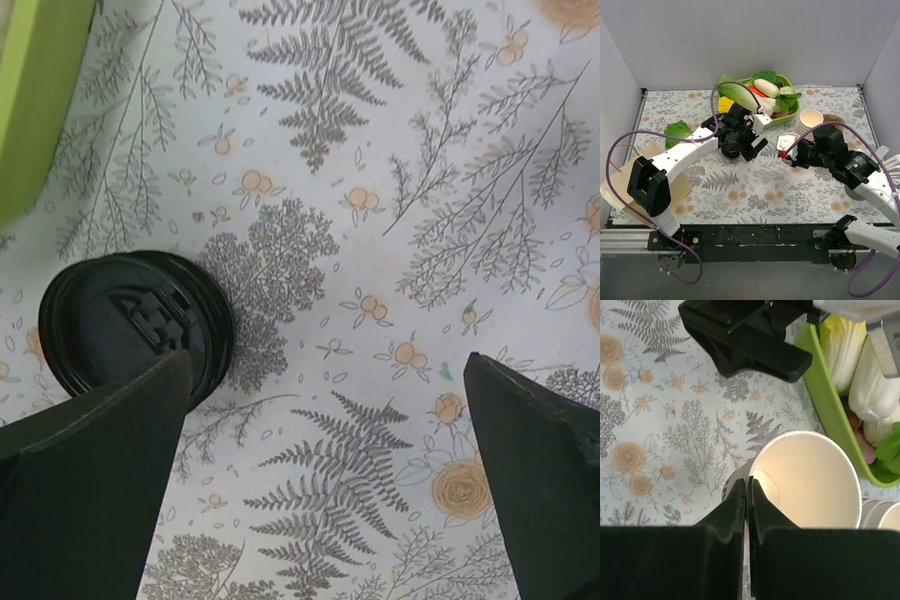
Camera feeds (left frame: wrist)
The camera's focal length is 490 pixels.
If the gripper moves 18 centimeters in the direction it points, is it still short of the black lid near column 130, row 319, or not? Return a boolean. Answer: false
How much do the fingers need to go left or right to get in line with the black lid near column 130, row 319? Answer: 10.4 centimeters left
